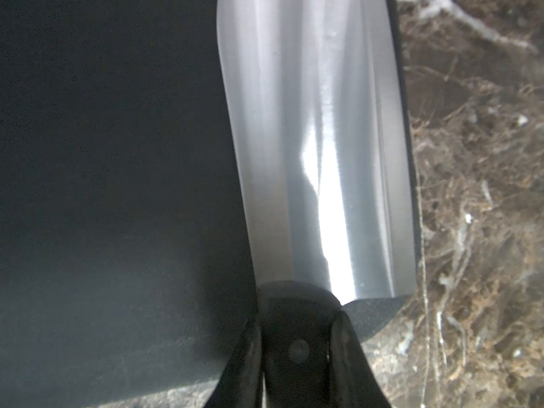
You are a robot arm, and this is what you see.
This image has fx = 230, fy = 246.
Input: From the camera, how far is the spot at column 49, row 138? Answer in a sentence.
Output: I'd say 0.096 meters.
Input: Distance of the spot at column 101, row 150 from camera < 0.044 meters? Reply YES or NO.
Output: NO.
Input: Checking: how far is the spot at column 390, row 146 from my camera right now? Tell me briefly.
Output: 0.105 meters.
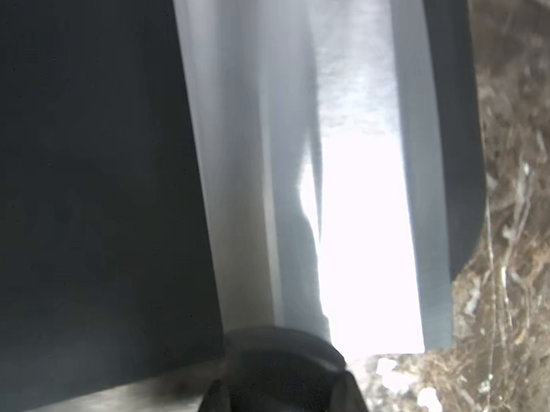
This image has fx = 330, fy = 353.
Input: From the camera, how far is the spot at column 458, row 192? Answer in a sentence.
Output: I'd say 0.150 meters.
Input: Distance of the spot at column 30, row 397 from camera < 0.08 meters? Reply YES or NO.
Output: NO.
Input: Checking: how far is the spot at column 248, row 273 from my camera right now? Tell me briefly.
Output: 0.106 meters.
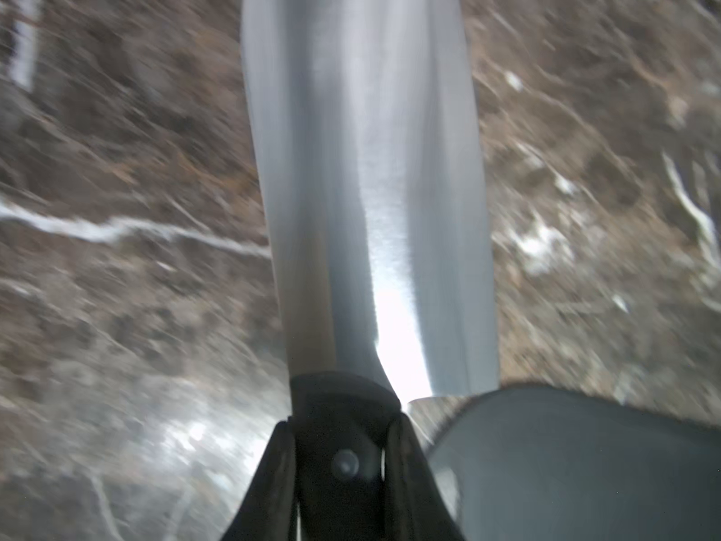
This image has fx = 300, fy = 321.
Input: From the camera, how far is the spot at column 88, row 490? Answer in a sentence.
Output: I'd say 0.135 meters.
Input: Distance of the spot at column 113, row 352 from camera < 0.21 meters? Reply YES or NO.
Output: YES.
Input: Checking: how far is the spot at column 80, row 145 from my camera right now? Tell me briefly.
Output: 0.123 meters.
